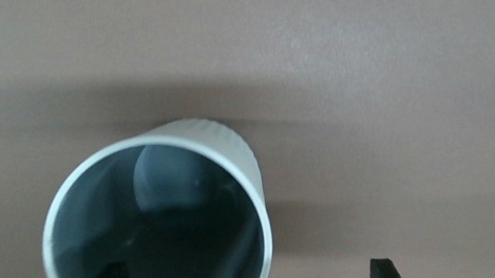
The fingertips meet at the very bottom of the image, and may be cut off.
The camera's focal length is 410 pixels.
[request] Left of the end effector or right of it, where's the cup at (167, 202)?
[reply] Left.
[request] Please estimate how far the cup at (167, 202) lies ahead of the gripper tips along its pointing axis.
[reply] The cup at (167, 202) is 7.5 cm ahead.
